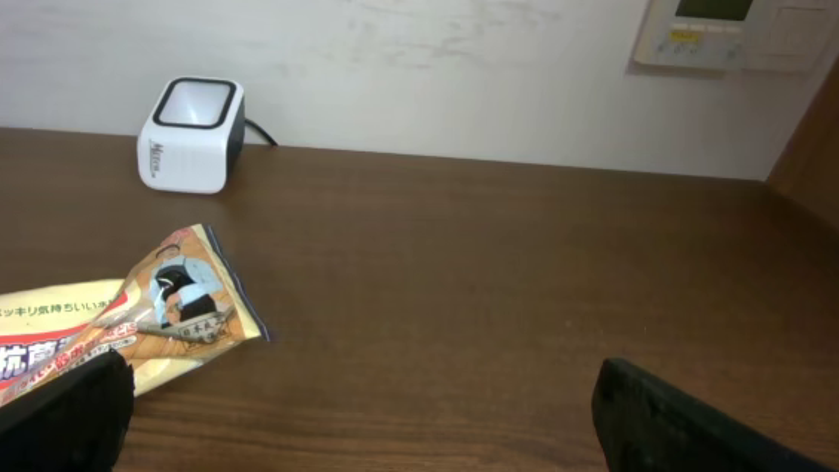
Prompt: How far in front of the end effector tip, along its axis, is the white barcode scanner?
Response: 406 mm.

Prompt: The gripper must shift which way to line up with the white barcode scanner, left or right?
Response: Left.

